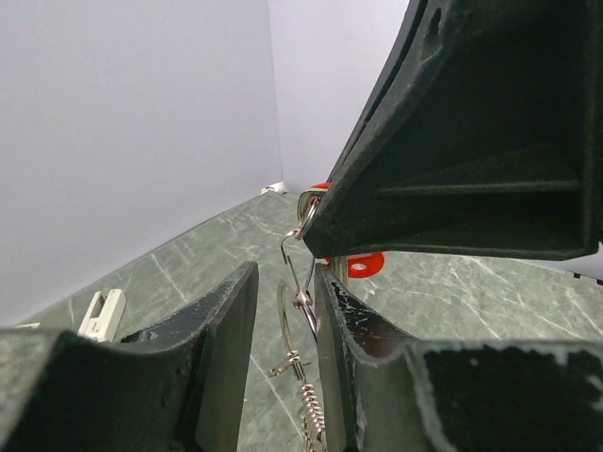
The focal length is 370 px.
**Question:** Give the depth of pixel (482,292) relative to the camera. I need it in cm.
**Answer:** 53.5

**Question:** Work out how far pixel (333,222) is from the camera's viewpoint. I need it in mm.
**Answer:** 120

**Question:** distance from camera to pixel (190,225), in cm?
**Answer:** 77.3

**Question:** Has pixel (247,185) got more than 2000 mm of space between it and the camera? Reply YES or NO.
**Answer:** NO

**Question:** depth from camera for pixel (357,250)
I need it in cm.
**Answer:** 12.5

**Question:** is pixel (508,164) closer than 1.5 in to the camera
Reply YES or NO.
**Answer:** NO

